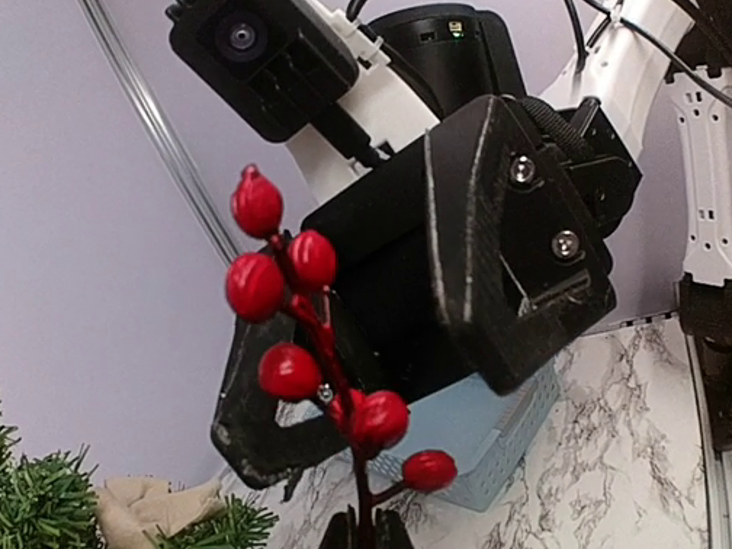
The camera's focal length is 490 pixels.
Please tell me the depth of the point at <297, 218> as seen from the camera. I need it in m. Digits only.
0.844
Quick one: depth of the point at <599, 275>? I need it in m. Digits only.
0.111
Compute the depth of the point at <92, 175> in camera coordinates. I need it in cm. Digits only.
71.3
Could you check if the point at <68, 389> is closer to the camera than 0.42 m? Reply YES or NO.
NO.
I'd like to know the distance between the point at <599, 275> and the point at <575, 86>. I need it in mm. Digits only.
198
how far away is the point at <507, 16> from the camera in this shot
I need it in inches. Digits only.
21.3
